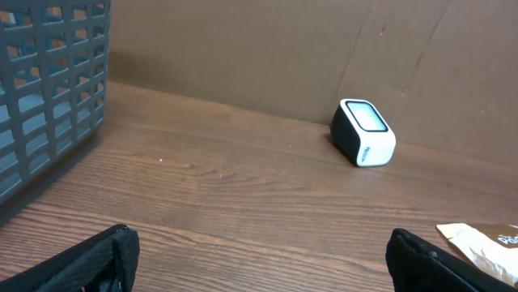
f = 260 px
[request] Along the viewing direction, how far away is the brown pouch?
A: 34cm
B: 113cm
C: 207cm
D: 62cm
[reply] A: 34cm
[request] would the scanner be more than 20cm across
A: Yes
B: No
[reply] B: No
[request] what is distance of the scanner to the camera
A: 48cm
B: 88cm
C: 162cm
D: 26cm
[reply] A: 48cm
